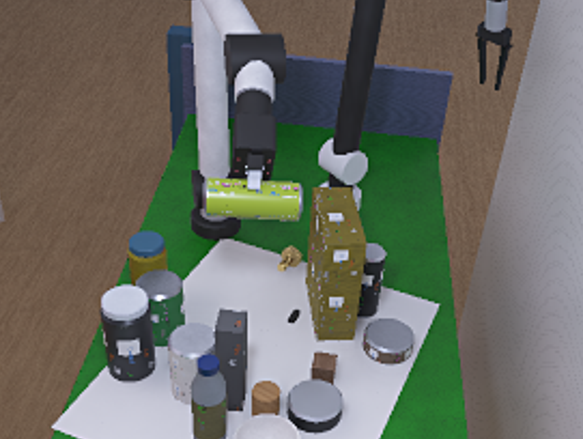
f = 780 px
- Is the can at (315, 405) nearer than 3 m to the camera or not?
- yes
- Is the surface at (289, 412) less than 0.9 m out from the lens?
- no
- Range to the box at (334, 263) in m? Reply in plain English.
- The depth of the box at (334, 263) is 1.22 m.
- Does the surface at (313, 431) sit beyond the 0.5 m mark from the camera?
- yes
- If I'm looking through this camera, how far away is the surface at (411, 147) in m? Reply in plain English.
- Seen from the camera, the surface at (411, 147) lies at a depth of 1.88 m.
- How far is the box at (334, 263) from the can at (315, 405) in m? Reply in plain English.
- The 3D distance between the box at (334, 263) and the can at (315, 405) comes to 0.22 m.
- Give the 3D distance separating the surface at (179, 259) and the surface at (313, 431). Measure in m. Reply in plain English.
- Between the surface at (179, 259) and the surface at (313, 431), the distance is 0.48 m.
- what is distance of the surface at (179, 259) to the camera
Measure in m. Reply in plain English.
- The distance between the lens and the surface at (179, 259) is 1.48 m.
